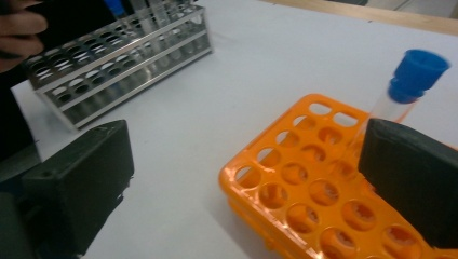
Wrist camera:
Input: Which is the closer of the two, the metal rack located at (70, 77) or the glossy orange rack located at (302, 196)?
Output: The glossy orange rack
